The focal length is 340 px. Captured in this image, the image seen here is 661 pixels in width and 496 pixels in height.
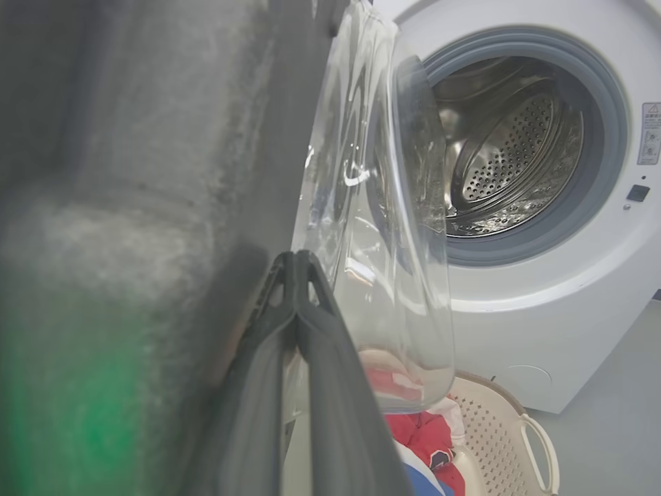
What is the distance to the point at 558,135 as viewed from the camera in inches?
31.02

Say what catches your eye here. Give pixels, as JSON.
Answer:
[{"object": "fragile glass", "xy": [383, 240]}]

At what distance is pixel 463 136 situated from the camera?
2.737 ft

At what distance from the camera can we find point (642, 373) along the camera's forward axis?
86.5 cm

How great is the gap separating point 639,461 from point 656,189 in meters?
0.544

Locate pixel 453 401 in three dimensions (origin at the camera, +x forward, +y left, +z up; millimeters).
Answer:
(587, -207, -261)

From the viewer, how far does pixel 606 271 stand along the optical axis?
20.72 inches

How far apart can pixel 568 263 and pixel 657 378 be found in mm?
617

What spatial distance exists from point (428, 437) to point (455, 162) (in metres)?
0.617

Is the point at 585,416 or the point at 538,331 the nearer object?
the point at 538,331

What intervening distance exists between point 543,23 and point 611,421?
0.795 metres

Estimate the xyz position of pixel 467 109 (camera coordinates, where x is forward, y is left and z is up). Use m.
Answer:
(0.804, -0.323, 0.330)

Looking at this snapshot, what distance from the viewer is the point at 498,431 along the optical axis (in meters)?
0.568

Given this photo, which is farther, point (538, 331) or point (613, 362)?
point (613, 362)

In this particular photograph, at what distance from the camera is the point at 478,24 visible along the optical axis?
1.359 feet

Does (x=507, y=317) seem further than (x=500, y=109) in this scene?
No

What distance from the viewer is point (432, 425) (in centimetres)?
56.9

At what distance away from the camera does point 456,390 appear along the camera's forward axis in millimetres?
600
